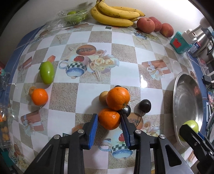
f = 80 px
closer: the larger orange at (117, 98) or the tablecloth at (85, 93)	The larger orange.
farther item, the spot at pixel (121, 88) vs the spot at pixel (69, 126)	The spot at pixel (69, 126).
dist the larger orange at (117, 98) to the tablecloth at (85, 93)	7.5 centimeters.
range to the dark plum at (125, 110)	13.1 centimeters.
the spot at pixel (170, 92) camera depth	17.4 centimeters.
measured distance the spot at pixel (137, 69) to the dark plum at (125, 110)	10.3 centimeters.
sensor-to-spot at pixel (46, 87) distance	15.1 centimeters.
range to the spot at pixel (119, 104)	11.0 centimeters.
